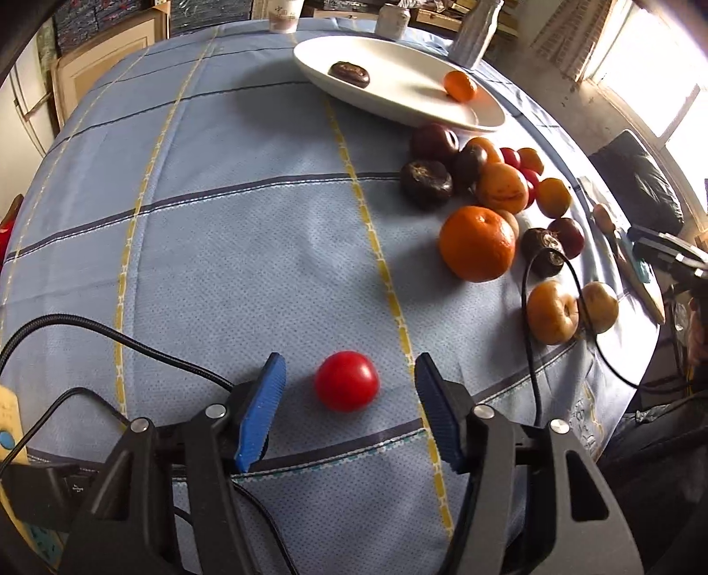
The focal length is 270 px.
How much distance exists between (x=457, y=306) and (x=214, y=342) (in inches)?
5.44

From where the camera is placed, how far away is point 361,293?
14.8 cm

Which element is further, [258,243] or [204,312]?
[258,243]

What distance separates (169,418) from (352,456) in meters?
0.092

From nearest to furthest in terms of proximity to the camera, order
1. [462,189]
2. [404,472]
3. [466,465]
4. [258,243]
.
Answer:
[466,465] < [404,472] < [258,243] < [462,189]

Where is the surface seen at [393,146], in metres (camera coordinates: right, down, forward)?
(0.037, -0.124, 0.207)

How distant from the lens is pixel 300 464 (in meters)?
0.107

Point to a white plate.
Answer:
(411, 53)

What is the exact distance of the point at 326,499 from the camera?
101 millimetres

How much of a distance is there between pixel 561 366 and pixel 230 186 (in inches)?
10.65

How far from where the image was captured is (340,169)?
0.603ft

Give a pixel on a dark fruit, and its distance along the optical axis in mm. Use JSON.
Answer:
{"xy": [349, 73], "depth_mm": 204}

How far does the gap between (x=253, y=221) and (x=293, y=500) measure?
15.4 centimetres

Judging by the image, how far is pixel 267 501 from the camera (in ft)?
0.313

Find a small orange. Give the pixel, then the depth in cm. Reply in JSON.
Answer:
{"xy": [460, 86], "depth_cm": 24.5}

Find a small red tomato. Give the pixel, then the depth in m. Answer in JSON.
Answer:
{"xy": [347, 381], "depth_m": 0.108}

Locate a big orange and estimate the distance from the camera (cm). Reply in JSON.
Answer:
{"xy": [478, 243], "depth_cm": 13.4}

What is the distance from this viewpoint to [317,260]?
15.1 centimetres

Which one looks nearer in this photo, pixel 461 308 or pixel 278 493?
pixel 278 493

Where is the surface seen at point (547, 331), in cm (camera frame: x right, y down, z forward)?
(12.6, 2.6, 13.9)

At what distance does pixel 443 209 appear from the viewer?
18.6 centimetres

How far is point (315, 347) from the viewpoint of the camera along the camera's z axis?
5.18 inches
